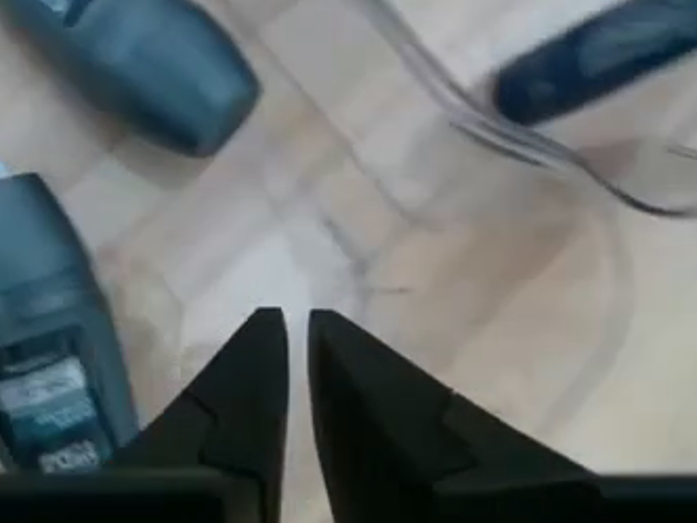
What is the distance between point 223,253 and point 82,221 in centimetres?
5.0

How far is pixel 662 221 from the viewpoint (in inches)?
12.30

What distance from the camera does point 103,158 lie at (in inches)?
8.86

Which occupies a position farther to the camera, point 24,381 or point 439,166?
point 439,166

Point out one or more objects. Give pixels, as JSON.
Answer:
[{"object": "clear bins", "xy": [609, 158]}]

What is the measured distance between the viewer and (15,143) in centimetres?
21.4

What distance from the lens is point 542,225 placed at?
29.0 cm

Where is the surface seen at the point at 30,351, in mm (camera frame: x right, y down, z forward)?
(-85, 24, 172)

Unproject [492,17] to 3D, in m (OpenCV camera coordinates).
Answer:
(0.059, -0.102, 0.291)

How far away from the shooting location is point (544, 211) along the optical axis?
0.954ft

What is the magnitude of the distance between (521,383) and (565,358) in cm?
2.2

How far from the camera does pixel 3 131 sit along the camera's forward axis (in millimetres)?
212

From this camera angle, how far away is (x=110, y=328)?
192 millimetres

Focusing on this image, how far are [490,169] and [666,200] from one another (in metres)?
0.085

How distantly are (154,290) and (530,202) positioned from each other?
155mm

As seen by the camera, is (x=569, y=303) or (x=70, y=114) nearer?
(x=70, y=114)

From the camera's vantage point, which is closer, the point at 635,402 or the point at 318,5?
the point at 318,5

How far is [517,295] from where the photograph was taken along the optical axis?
0.282 metres
